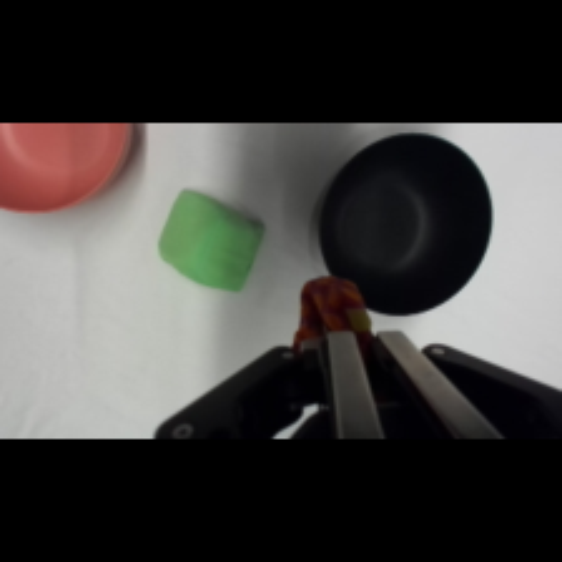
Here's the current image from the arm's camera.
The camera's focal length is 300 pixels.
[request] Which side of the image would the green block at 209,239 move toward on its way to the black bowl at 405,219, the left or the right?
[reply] Right.
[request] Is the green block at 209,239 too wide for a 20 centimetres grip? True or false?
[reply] False.
